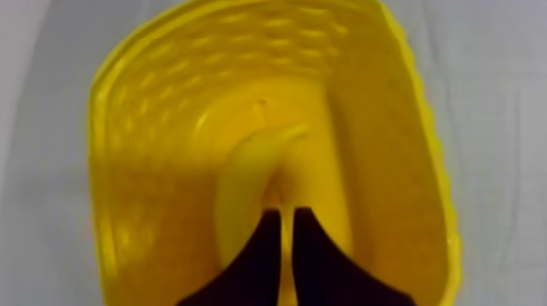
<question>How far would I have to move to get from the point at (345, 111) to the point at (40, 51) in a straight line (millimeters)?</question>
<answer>About 392 millimeters, straight-line.</answer>
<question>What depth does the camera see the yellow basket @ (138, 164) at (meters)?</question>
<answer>About 0.23 meters from the camera.</answer>
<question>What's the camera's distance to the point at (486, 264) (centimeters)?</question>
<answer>The camera is 25 centimeters from the point at (486, 264).</answer>
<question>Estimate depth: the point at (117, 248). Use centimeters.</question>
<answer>Approximately 19 centimeters.</answer>
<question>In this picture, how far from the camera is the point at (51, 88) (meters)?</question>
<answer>The point at (51, 88) sits about 0.36 meters away.</answer>
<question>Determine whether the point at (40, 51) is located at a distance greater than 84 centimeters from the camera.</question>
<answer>no</answer>
